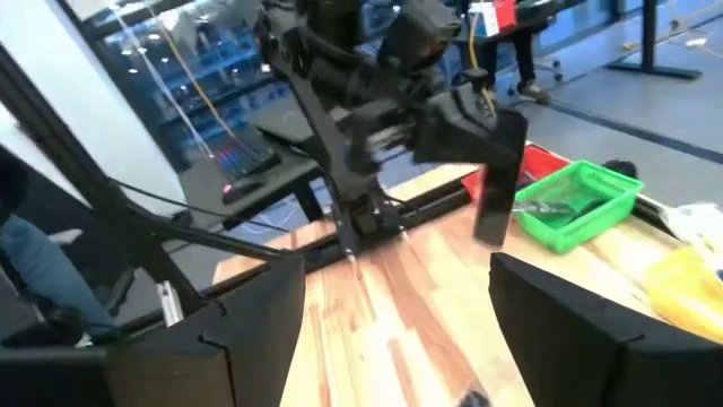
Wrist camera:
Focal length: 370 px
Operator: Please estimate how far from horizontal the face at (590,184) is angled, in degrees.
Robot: 78°
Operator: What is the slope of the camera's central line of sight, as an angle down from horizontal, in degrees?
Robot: 29°
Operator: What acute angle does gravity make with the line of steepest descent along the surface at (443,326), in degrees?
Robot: 90°
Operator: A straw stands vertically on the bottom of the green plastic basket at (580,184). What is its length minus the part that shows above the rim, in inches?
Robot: 2.0in
